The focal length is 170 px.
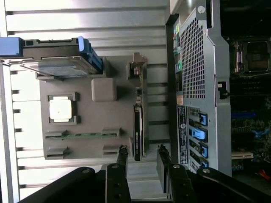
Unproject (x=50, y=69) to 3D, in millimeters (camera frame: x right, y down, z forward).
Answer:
(-127, -51, 250)

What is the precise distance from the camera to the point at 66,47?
0.619 feet

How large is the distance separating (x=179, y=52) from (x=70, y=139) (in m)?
0.272

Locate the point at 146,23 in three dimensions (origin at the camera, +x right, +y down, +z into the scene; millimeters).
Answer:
(24, -165, 344)

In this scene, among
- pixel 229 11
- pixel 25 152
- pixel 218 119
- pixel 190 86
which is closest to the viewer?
pixel 218 119

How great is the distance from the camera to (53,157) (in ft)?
1.046

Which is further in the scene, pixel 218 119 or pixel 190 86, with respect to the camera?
pixel 190 86

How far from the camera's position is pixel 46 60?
19.5 cm

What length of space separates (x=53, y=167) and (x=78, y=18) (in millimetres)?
317

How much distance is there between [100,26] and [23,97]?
218 millimetres

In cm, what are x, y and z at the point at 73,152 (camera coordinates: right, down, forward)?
(-12.7, 10.0, 34.2)

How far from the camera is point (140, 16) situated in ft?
1.125

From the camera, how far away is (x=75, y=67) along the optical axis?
0.241 m

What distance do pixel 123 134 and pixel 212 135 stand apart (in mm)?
193

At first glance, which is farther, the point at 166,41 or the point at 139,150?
the point at 166,41

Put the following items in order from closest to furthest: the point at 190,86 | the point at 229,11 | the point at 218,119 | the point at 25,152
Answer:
the point at 218,119, the point at 190,86, the point at 229,11, the point at 25,152

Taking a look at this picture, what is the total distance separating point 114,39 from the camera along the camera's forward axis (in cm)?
34.4

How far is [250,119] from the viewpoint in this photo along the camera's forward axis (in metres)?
0.338

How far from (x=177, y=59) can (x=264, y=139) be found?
0.806ft

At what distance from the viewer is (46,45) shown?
188mm

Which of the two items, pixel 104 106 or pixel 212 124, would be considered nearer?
pixel 212 124

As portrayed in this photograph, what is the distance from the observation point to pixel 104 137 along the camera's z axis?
0.317m

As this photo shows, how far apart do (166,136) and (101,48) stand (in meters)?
0.228
